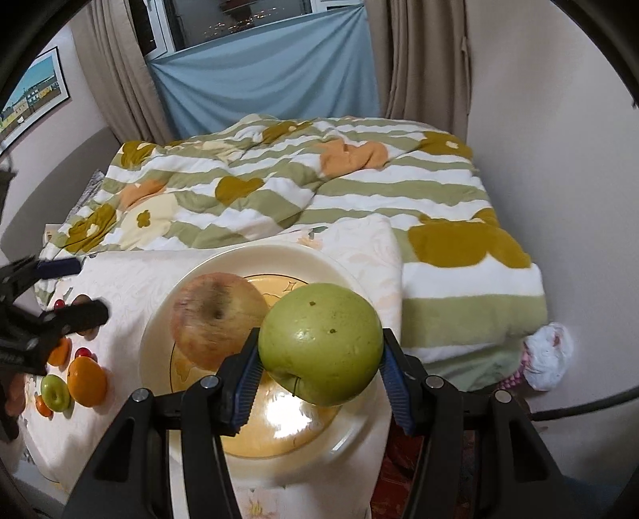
How much is the distance from the point at (187, 159) to the green apple at (322, 343)? Roughly is fine.
Somewhere around 99 centimetres.
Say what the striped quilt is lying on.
The striped quilt is lying on the bed.
Out of the green apple at (322, 343) and the point at (237, 292), which one is the farther away?
That's the point at (237, 292).
Please report the distance between the lens and the point at (405, 86). Roughly is fine.
Estimated at 85 centimetres.
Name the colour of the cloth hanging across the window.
The cloth hanging across the window is light blue.
Say the depth of the plate at (280, 256). Roughly is fine.
Roughly 22 centimetres.
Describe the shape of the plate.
Round.
